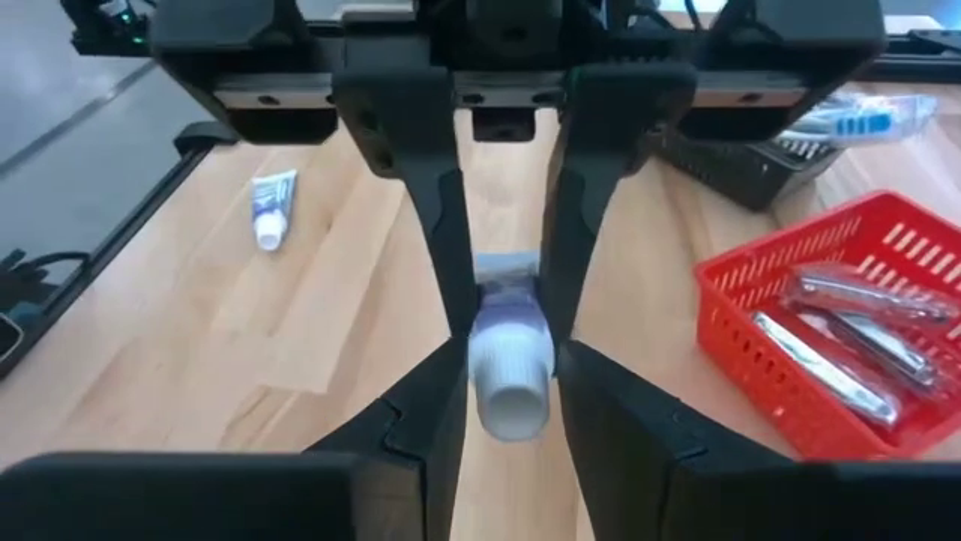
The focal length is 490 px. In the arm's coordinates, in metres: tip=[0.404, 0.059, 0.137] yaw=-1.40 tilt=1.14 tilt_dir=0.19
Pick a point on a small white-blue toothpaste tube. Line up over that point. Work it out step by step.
Small white-blue toothpaste tube: at (272, 187)
Where the gripper would land: (523, 356)
Offset right in the picture ≈ -0.177 m
Offset up in the picture ≈ 0.255 m
Picture right, in the arm's axes = (cos(yaw), sin(yaw)) = (cos(-1.40), sin(-1.40)) = (0.170, -0.985)
Picture up, in the arm's axes = (-sin(yaw), cos(yaw)) = (0.985, 0.170)
Move = offset right × picture right + offset up × picture up = -0.177 × (0.170, -0.985) + 0.255 × (0.985, 0.170) = (0.221, 0.218) m
New position = tip + move = (0.404, 0.059) + (0.221, 0.218) = (0.625, 0.277) m
Length of the move = √(0.221² + 0.218²) = 0.310 m
Lined up to begin with (within 0.02 m)? 0.310 ≥ 0.02, so no
